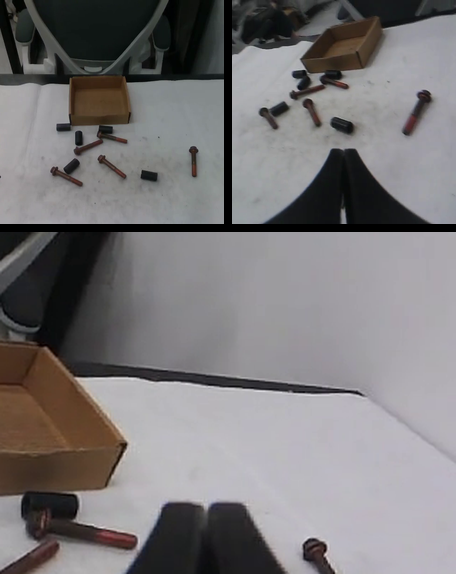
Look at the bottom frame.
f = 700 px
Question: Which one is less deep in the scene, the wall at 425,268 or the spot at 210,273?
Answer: The wall at 425,268.

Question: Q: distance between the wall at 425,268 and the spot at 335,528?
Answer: Around 47.6 centimetres, point to point.

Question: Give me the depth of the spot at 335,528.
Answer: Depth: 61.9 centimetres.

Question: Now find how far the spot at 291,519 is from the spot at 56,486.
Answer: My estimate is 21.1 centimetres.

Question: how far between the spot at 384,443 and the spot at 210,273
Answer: approx 55.0 centimetres

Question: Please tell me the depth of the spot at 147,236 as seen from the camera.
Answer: The spot at 147,236 sits about 144.7 centimetres away.

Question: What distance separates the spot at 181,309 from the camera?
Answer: The spot at 181,309 sits about 134.6 centimetres away.

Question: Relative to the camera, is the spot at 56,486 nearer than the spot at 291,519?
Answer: yes

